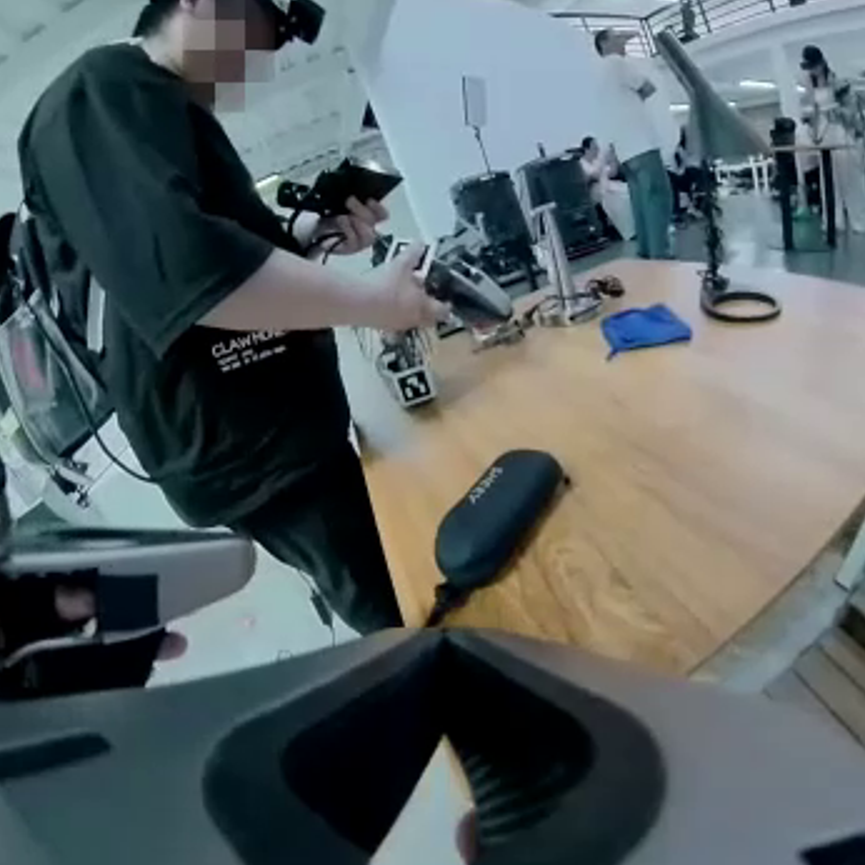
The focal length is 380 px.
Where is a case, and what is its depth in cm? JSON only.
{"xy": [491, 508], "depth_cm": 33.1}
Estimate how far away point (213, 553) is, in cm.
11.7
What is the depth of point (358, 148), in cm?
430.2
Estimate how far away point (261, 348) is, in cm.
49.0
